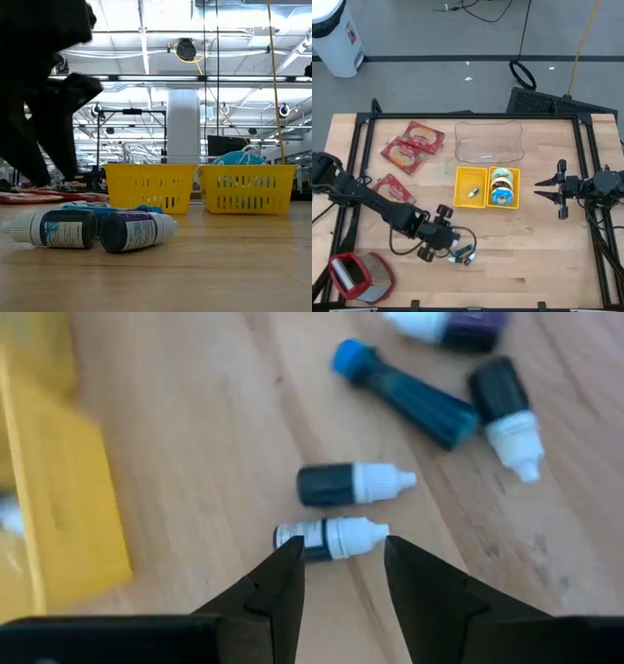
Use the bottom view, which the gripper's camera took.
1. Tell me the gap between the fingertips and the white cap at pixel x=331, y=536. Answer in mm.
18 mm
